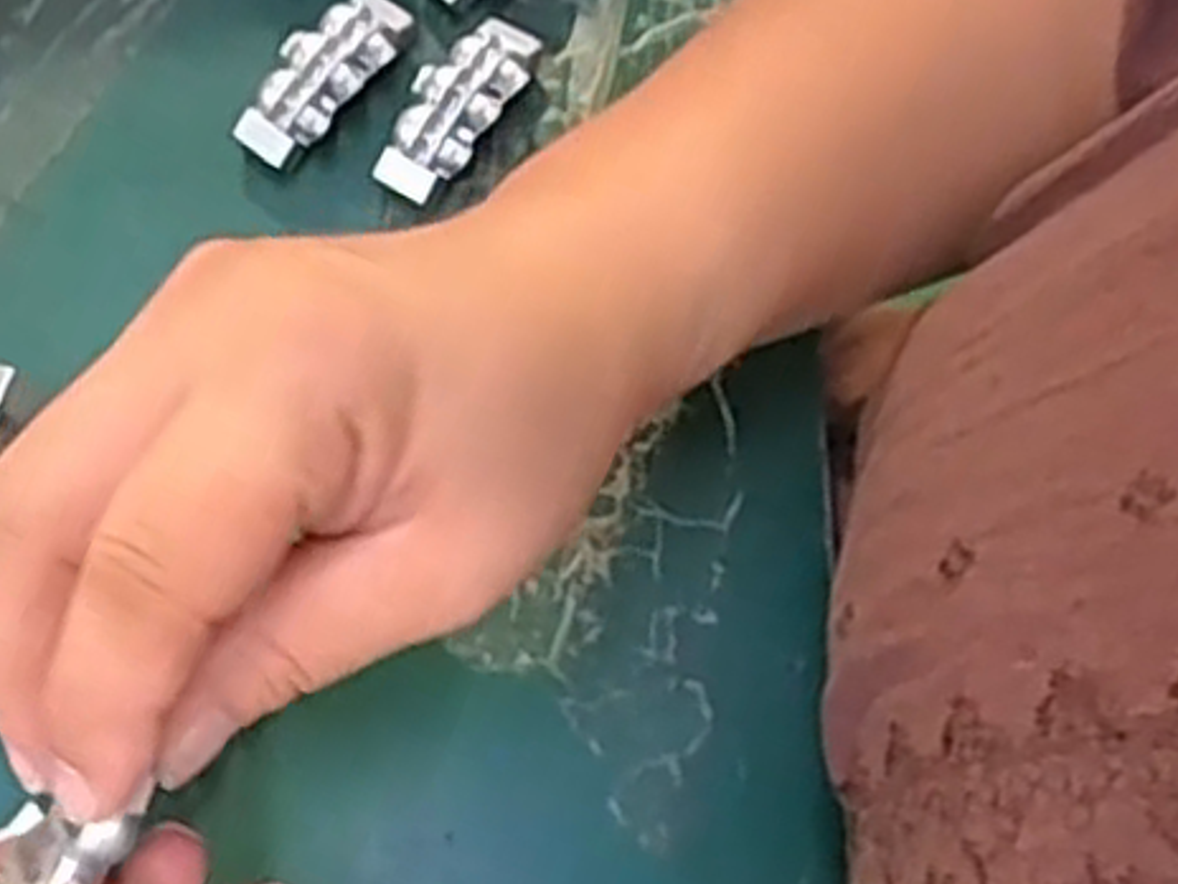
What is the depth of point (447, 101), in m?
0.347
